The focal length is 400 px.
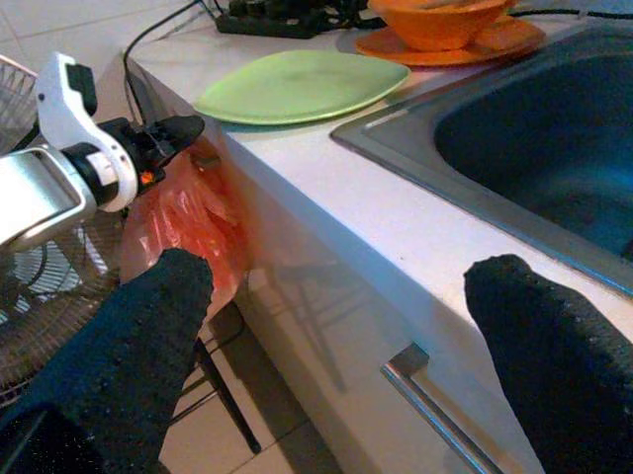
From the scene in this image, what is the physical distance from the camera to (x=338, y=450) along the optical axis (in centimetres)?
73.9

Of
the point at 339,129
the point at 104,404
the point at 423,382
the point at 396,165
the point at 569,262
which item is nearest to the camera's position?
the point at 104,404

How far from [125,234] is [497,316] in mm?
512

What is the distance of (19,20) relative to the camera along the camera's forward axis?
0.673 metres

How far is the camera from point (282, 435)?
84.5cm

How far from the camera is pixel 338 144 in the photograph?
1.128ft

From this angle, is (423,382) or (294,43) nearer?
(423,382)

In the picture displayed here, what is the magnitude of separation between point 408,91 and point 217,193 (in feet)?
0.892

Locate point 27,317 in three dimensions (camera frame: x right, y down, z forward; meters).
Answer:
(-0.403, 0.121, 0.555)

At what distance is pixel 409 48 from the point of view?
50.5cm

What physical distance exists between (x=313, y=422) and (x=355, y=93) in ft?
2.246

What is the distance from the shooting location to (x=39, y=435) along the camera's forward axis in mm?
51

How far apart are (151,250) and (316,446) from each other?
56.9 centimetres

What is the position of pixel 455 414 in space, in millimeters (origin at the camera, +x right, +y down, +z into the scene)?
(87, 111, 238)

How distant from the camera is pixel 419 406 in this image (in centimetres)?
24.5

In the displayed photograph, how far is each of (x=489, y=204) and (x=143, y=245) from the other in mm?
422

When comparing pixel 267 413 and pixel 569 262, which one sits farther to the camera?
pixel 267 413

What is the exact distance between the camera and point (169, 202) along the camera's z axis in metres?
0.503

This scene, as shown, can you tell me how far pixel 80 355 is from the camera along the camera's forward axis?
0.061m

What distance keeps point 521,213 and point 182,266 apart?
21.9cm

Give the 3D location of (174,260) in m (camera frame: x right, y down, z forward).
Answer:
(-0.032, 0.007, 0.092)

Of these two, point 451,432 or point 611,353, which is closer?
point 611,353

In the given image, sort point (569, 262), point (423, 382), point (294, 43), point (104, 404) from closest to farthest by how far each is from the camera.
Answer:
1. point (104, 404)
2. point (569, 262)
3. point (423, 382)
4. point (294, 43)
